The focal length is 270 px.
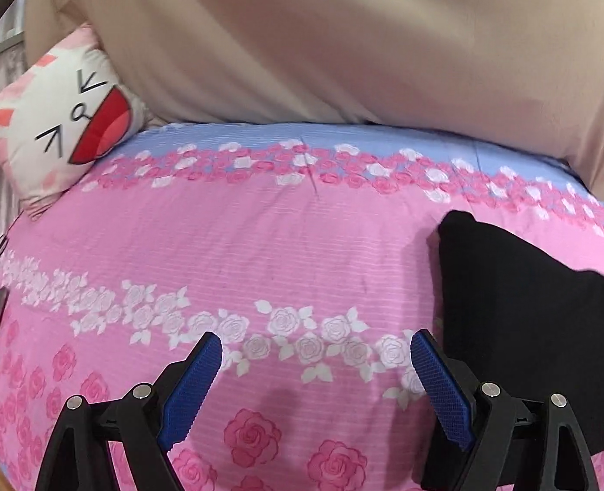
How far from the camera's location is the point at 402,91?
34.1cm

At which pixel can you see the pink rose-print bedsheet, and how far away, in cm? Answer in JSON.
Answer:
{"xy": [272, 250], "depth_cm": 24.8}

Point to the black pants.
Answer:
[533, 319]

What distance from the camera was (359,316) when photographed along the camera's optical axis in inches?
7.67

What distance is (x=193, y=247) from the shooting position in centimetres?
25.4

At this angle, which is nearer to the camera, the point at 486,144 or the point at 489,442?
the point at 489,442

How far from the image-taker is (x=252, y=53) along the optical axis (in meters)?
0.351

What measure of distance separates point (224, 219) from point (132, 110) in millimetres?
436

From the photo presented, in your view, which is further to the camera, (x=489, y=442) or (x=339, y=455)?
(x=339, y=455)

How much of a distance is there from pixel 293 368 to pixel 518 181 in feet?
1.513

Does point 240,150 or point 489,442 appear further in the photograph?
point 240,150

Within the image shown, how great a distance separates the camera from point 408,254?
239 millimetres

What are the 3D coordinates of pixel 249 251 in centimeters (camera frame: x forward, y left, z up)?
(24.8, 4.9, -0.5)

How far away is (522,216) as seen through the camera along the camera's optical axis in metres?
0.281

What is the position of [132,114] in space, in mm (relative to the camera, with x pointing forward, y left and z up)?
(459, 378, 294)

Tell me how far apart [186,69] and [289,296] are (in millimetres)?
452

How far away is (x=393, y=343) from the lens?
17.7cm

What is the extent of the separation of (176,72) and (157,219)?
32.0cm

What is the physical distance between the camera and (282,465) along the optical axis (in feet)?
0.395
